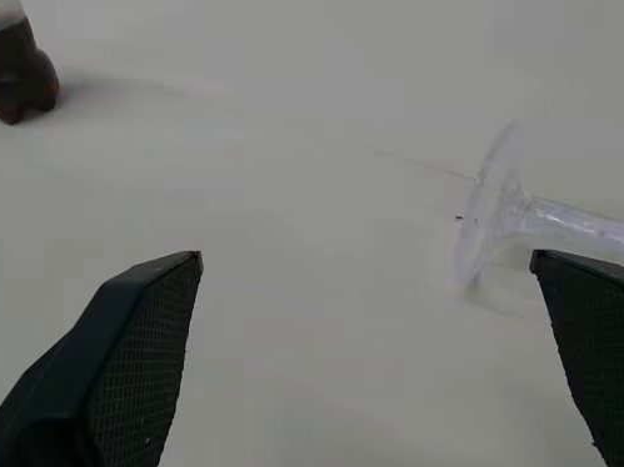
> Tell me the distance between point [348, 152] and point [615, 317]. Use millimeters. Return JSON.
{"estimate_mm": 230}
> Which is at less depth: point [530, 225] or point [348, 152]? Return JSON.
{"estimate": "point [530, 225]"}
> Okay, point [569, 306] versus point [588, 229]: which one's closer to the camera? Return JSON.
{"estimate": "point [569, 306]"}
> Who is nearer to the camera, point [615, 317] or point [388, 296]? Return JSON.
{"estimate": "point [615, 317]"}
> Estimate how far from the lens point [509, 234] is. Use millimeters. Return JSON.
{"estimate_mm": 230}
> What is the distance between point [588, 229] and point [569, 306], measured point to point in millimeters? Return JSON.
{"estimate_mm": 155}
